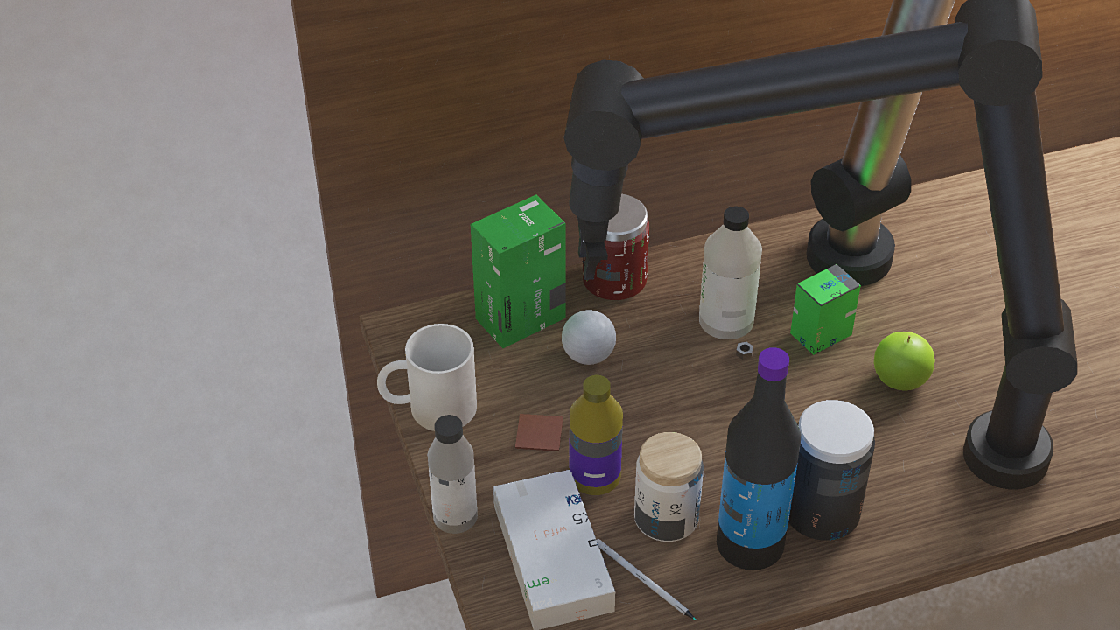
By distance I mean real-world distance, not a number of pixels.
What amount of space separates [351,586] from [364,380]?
533 millimetres

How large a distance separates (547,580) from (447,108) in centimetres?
64.4

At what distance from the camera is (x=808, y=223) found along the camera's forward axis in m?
2.23

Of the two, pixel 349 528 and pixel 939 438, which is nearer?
pixel 939 438

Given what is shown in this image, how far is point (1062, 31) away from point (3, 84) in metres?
2.40

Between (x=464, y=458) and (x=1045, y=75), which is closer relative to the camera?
(x=464, y=458)

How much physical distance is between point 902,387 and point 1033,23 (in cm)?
58.3

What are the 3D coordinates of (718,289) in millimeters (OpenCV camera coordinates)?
(193, -31, 2024)

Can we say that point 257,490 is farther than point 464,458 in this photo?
Yes

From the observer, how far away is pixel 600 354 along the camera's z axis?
2016 mm

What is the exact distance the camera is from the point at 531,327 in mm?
2078

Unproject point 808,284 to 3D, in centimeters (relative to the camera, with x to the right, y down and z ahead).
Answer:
(30.1, -3.7, 202.3)

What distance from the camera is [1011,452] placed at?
1.89 meters

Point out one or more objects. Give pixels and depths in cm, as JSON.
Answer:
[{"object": "pen", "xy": [644, 579], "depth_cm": 181.8}, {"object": "bottle", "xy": [730, 277], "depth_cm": 200.5}]

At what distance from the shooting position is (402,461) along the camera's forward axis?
2.54 metres

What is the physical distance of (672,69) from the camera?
2176mm

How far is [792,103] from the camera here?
5.178 feet

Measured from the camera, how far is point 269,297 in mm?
3259
